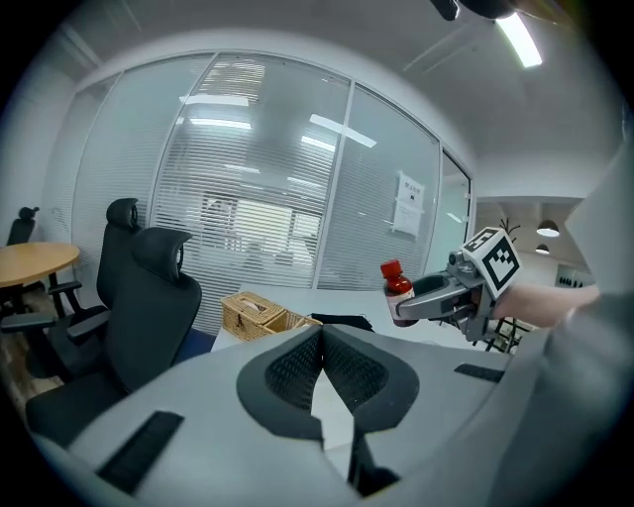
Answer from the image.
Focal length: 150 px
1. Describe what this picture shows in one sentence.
A fisheye view over a light table shows dark gripper fingers in front, another gripper holding a small red-capped bottle on the right, a wicker basket, and black office chairs beside a glass wall with blinds.
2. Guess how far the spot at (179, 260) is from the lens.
43.6 centimeters.
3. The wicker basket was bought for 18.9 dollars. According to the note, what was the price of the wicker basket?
18.9 dollars
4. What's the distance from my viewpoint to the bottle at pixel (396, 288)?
19.4 centimeters.
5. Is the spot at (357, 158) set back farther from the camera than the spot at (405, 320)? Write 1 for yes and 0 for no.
1
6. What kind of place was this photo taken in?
An office
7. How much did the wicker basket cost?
The photo can't tell us that.
